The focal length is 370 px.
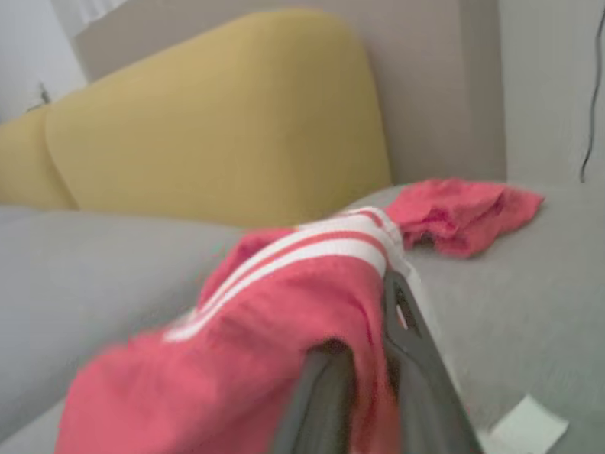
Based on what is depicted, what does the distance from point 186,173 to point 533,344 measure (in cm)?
72.9

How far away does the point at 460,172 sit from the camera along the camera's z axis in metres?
0.73

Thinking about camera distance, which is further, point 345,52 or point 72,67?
point 72,67

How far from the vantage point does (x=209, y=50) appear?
670 mm

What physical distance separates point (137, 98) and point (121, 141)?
153 millimetres

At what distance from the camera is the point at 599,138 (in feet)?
2.27

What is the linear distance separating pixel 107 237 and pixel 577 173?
3.204 feet

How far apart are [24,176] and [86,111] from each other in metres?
0.76

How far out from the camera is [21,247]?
0.80 meters

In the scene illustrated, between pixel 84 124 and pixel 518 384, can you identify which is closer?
pixel 518 384

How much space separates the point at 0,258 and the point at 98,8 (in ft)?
3.88

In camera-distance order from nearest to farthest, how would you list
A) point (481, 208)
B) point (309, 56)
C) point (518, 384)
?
point (518, 384)
point (481, 208)
point (309, 56)

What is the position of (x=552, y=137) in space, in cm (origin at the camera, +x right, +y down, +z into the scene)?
(55.3, -20.3, 75.2)

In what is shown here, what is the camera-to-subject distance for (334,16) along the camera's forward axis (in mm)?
708

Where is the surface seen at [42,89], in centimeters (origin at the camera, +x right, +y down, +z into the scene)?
(-119.3, -63.3, 196.4)

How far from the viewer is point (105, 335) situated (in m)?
0.46

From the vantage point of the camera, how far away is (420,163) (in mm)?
779

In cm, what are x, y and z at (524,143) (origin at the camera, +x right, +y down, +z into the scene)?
(51.1, -19.8, 79.6)

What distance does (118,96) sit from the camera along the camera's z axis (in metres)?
0.91

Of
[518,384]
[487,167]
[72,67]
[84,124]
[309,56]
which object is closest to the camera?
[518,384]

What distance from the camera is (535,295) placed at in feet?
0.84

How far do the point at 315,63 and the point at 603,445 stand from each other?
0.62 m

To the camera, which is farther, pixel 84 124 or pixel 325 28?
pixel 84 124
